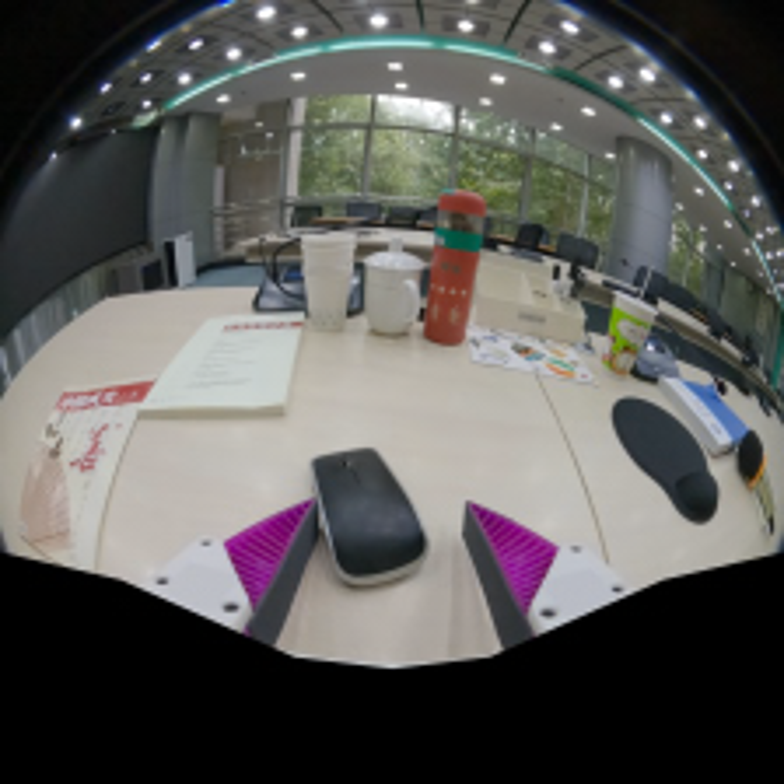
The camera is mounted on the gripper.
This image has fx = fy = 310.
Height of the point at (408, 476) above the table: 0 mm
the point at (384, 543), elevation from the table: 29 mm
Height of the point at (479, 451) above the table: 0 mm
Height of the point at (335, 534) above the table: 31 mm
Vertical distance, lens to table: 189 mm
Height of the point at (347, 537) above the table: 30 mm
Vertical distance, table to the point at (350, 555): 28 mm
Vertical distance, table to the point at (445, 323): 35 mm
